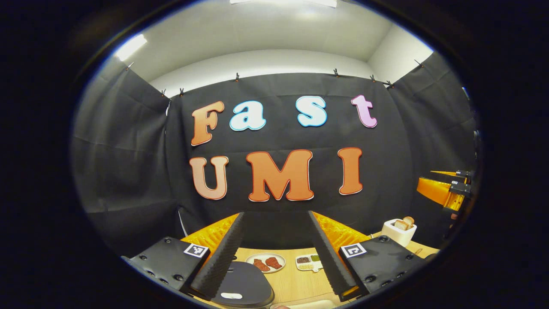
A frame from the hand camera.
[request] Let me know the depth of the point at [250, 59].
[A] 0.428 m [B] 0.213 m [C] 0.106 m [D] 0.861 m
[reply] [D]
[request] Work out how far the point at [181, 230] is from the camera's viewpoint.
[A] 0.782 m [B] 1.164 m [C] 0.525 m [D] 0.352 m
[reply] [A]
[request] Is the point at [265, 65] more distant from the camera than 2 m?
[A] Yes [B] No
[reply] [B]
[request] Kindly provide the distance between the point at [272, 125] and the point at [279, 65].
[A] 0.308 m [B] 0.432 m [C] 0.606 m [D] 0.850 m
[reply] [C]
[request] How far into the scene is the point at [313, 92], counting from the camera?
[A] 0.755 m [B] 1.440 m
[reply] [A]
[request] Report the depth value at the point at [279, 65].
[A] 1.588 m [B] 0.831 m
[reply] [B]
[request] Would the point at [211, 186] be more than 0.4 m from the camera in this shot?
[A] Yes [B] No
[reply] [A]
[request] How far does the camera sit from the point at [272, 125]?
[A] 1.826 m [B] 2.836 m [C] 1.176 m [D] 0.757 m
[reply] [D]
